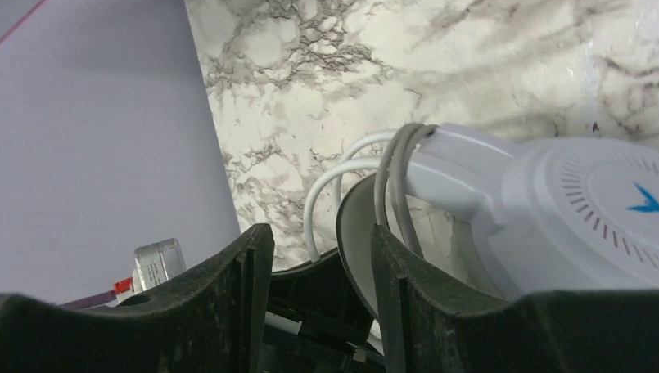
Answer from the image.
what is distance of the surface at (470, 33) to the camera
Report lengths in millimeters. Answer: 238 mm
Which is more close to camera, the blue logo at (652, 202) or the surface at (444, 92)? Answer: The blue logo at (652, 202)
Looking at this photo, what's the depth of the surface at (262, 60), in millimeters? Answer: 432 mm
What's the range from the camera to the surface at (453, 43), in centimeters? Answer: 24.9 cm
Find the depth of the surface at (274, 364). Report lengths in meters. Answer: 0.218 m
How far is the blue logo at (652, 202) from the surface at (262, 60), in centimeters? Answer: 39.8 cm
